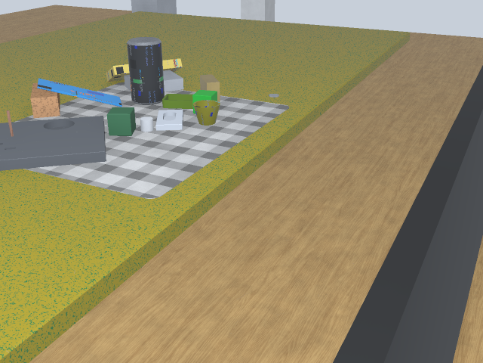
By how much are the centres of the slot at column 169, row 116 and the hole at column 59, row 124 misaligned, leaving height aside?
19.2 cm
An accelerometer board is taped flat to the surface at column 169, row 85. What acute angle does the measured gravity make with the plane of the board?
0°
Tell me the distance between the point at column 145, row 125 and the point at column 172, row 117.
7.9 cm
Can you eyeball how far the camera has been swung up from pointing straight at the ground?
66°
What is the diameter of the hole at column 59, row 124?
5.1 cm
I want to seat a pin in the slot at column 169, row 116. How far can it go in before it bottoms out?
0.7 cm
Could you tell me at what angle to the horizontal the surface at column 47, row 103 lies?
90°
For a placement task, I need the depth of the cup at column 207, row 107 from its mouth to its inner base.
3.1 cm
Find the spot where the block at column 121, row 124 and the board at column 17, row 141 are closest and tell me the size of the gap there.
0.7 cm
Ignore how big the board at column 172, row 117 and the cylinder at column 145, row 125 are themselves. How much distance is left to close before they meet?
0.5 cm
